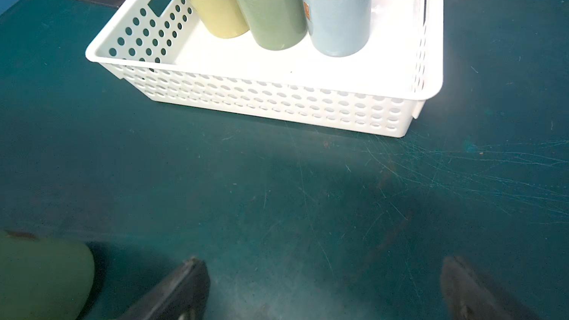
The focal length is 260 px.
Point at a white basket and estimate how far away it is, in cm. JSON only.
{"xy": [364, 92], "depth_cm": 21.2}
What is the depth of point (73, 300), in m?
0.21
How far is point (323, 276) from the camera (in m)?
0.22
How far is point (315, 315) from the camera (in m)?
0.21
